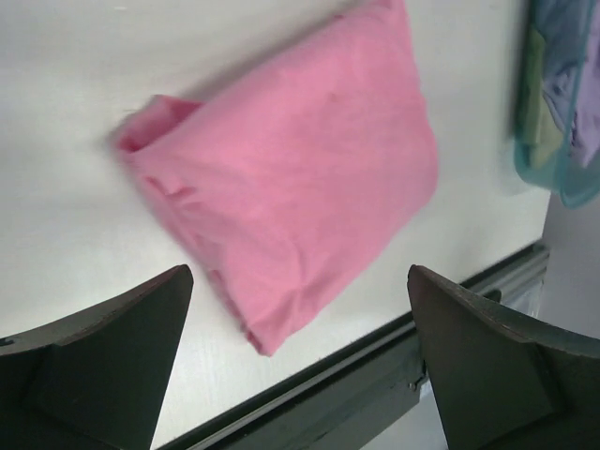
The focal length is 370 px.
distance camera to the spot at (84,246) (m) = 0.214
depth of the spot at (531,243) (m) = 0.652
the spot at (257,307) depth estimate (m) = 0.279
the spot at (161,54) depth (m) = 0.212
farther one between the spot at (295,176) and the spot at (285,381) = spot at (285,381)
the spot at (237,223) camera range (m) = 0.245
3D distance between the spot at (285,381) and the spot at (161,54) (m) = 0.292
